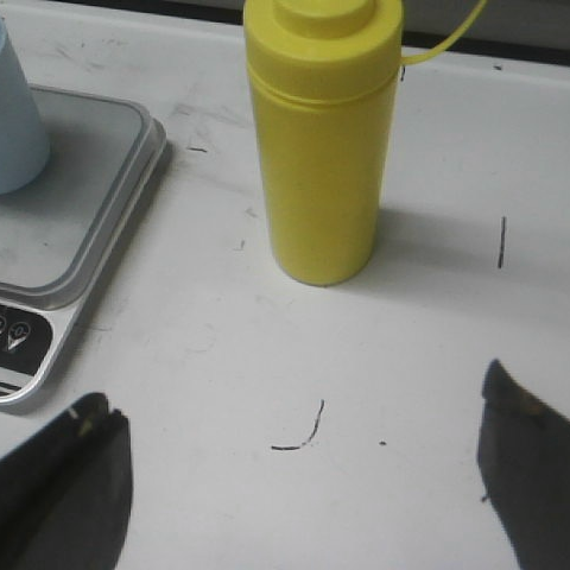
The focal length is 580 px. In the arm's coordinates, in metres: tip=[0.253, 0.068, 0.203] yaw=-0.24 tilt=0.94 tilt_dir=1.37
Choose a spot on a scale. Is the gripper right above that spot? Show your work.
Scale: pixel (8, 266)
Where the gripper would land: (326, 561)
Error right in the image ≈ -0.164 m
Error up in the image ≈ 0.141 m
Image right, in the arm's axes = (cos(yaw), sin(yaw)) = (cos(-0.24), sin(-0.24)) = (0.971, -0.238)
Image up, in the arm's axes = (-sin(yaw), cos(yaw)) = (0.238, 0.971)
Move = error right × image right + error up × image up = -0.164 × (0.971, -0.238) + 0.141 × (0.238, 0.971) = (-0.126, 0.176) m
Goal = tip + move = (0.253, 0.068) + (-0.126, 0.176) = (0.127, 0.244) m
Distance to move = √((-0.126)² + 0.176²) = 0.216 m
Lined up (within 0.02 m)? 0.216 ≥ 0.02, so no
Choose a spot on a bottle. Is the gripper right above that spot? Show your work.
Bottle: pixel (322, 56)
Where the gripper would land: (326, 561)
Error right in the image ≈ 0.009 m
Error up in the image ≈ 0.140 m
Image right, in the arm's axes = (cos(yaw), sin(yaw)) = (cos(-0.24), sin(-0.24)) = (0.971, -0.238)
Image up, in the arm's axes = (-sin(yaw), cos(yaw)) = (0.238, 0.971)
Move = error right × image right + error up × image up = 0.009 × (0.971, -0.238) + 0.140 × (0.238, 0.971) = (0.042, 0.134) m
Goal = tip + move = (0.253, 0.068) + (0.042, 0.134) = (0.295, 0.202) m
Distance to move = √(0.042² + 0.134²) = 0.140 m
Lined up (within 0.02 m)? 0.140 ≥ 0.02, so no
